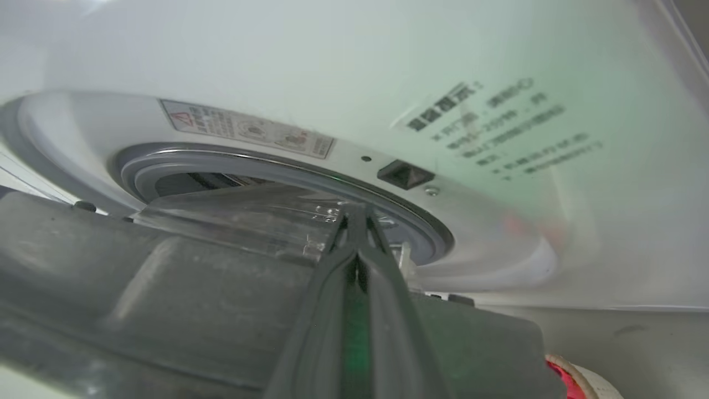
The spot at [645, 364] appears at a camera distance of 35.7 cm.
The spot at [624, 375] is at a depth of 37.1 cm.
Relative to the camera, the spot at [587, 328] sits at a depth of 42.7 cm.
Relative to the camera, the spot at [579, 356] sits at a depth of 42.1 cm.
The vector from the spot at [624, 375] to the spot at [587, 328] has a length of 7.4 cm.
